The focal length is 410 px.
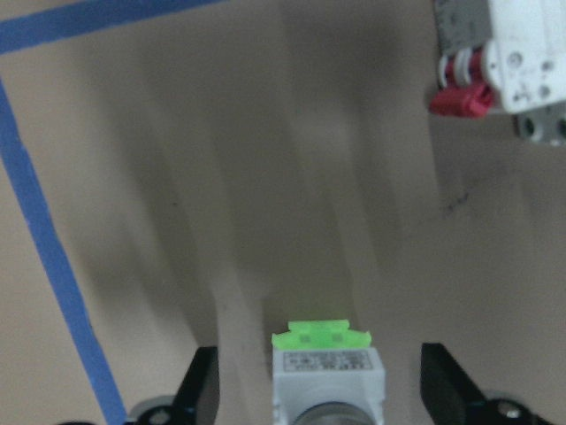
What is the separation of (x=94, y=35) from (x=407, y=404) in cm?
18.9

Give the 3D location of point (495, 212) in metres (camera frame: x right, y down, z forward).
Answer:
(0.080, 0.001, 0.158)

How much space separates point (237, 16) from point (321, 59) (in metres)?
0.032

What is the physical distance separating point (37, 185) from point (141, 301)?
5.8cm

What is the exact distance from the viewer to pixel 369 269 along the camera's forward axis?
0.161 m

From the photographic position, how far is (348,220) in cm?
15.6

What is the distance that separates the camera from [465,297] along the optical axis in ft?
0.543

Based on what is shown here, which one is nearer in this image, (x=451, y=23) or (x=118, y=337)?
(x=451, y=23)

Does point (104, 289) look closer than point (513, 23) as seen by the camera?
No

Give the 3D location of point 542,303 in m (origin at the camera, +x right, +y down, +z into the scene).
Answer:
(0.105, 0.038, 0.167)

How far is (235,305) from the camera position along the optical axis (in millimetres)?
163

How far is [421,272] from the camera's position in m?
0.162

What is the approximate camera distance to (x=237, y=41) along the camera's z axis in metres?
0.140

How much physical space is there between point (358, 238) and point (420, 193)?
2.9 centimetres

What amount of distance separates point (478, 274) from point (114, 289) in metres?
0.144

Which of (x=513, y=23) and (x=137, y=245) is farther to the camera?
(x=137, y=245)

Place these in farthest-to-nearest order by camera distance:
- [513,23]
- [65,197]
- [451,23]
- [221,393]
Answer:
[221,393]
[65,197]
[451,23]
[513,23]

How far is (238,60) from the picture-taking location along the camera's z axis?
0.465 feet

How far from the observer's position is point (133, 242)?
0.510 ft

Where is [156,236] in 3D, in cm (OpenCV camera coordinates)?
(-5.0, 1.0, 15.5)

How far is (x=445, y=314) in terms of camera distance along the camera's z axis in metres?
0.167

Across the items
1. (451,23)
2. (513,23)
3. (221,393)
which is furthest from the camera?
(221,393)

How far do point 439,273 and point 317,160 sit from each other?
0.219 ft
